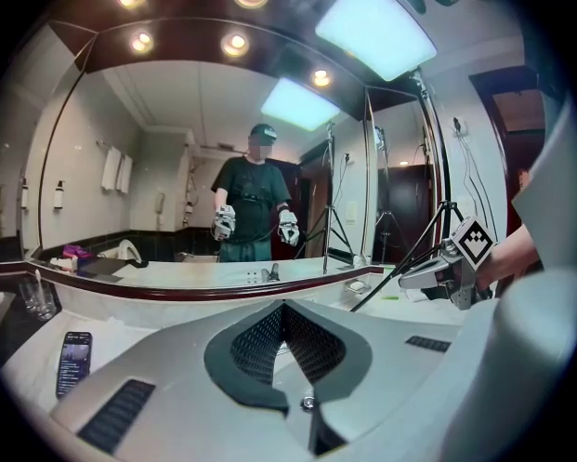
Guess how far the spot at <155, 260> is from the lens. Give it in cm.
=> Close to 128.7 centimeters.
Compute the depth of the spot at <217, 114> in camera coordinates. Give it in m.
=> 1.220 meters, roughly.
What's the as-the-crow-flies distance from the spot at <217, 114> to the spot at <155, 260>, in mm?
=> It comes to 1893 millimeters.
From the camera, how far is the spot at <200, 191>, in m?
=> I'd estimate 2.004 meters.
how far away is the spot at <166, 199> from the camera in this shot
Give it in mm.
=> That's 1296 millimeters.
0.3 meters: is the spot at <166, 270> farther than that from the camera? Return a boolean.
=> True
